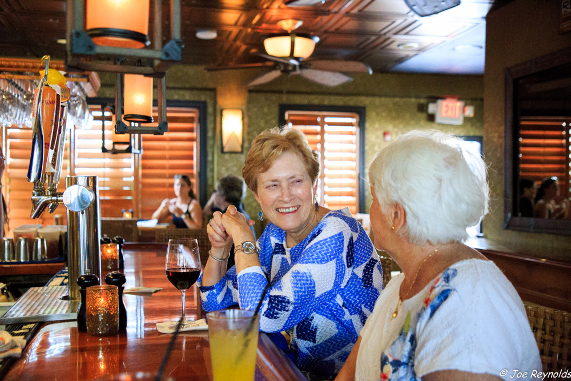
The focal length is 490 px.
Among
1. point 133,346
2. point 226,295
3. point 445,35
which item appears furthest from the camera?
point 445,35

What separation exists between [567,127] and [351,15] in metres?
2.35

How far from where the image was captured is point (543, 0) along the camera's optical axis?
4.28 m

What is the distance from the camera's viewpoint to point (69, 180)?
1725 mm

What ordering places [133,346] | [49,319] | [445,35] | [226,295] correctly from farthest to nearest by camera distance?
[445,35], [226,295], [49,319], [133,346]

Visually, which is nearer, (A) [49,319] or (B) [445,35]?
(A) [49,319]

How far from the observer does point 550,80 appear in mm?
4266

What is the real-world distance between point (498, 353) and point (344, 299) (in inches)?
28.6

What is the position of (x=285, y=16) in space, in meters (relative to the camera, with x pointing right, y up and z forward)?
(0.00, 1.85, 5.19)

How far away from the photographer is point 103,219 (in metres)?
6.20

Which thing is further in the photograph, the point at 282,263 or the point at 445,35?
the point at 445,35

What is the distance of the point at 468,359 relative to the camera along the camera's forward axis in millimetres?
858

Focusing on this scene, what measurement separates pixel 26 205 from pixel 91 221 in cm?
638

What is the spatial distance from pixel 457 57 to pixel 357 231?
20.2 ft

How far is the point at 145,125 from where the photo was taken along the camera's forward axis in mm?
2068

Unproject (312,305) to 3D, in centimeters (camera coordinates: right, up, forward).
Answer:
(8, -35, 146)

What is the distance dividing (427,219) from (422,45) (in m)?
5.75

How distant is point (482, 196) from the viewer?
1089 mm

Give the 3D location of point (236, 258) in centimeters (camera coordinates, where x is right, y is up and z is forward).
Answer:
(-15, -21, 153)

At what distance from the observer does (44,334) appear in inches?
49.9

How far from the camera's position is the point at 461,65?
7.52 meters

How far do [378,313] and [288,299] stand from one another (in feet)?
0.85

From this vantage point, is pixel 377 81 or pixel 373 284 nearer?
pixel 373 284
